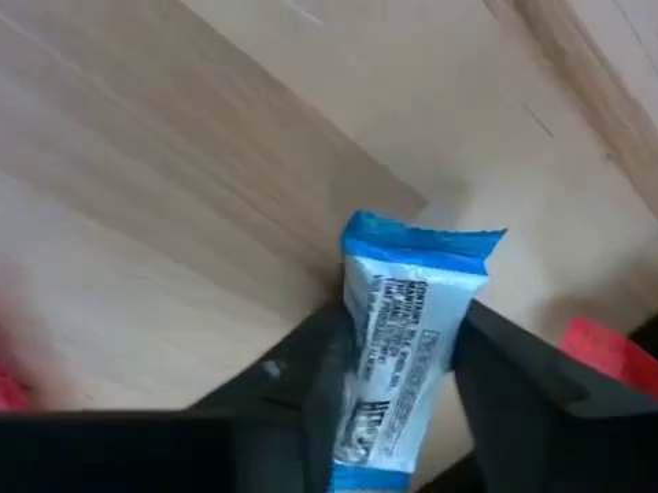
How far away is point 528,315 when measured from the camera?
4.48 inches

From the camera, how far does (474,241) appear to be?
8.1 centimetres

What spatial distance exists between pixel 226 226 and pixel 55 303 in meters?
0.039

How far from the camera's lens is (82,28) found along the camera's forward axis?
0.070 meters

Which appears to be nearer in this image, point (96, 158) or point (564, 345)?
point (96, 158)

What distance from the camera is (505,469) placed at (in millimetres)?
75

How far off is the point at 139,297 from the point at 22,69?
0.151 feet

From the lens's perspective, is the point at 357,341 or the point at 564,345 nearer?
the point at 357,341

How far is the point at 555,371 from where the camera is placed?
0.067 m

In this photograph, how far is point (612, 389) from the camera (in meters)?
0.061

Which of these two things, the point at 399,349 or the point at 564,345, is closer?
the point at 399,349

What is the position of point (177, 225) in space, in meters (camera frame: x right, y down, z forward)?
(-0.029, -0.004, 0.089)

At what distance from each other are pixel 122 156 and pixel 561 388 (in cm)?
8.1

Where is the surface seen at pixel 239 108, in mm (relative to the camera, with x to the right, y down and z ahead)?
(-15, -24, 78)

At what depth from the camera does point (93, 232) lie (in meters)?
0.088

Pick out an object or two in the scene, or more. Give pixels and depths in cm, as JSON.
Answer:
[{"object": "blue-and-white candy", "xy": [411, 280], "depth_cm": 7.9}]

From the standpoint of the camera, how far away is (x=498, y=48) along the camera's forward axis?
0.253 feet

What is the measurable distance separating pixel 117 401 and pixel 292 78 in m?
0.087
